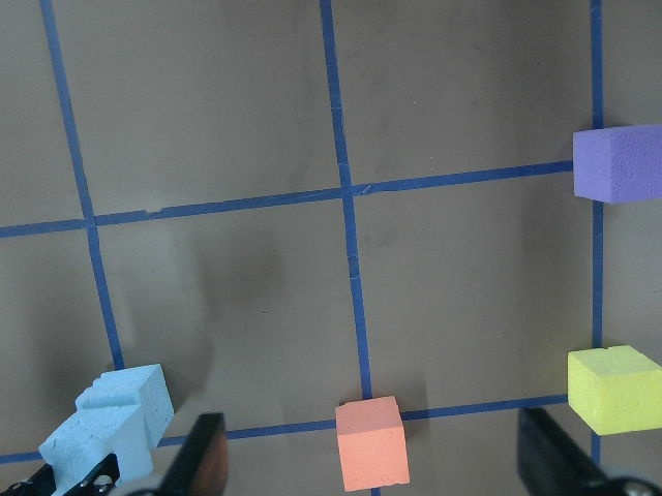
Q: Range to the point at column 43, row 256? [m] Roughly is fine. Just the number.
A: 0.46
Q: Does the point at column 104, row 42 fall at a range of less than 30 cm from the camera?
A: No
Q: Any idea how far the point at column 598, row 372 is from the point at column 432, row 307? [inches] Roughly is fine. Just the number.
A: 6
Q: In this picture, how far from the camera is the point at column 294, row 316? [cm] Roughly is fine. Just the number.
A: 47
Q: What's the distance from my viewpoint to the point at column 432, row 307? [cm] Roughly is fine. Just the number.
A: 47
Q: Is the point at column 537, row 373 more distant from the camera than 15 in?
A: Yes
